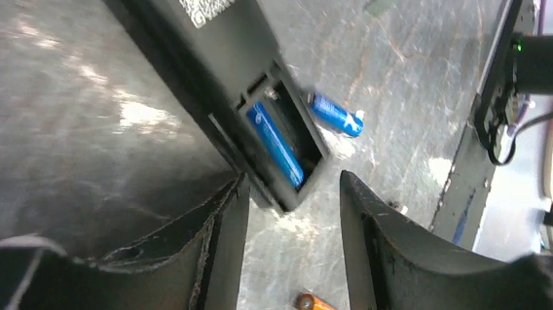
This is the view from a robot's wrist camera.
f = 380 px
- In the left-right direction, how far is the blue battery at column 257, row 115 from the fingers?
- Something like 0.012 m left.
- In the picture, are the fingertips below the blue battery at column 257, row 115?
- Yes.
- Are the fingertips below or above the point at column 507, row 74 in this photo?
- The fingertips appear below the point at column 507, row 74 in the photo.
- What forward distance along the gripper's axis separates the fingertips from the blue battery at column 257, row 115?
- I'd say 0.012 m.
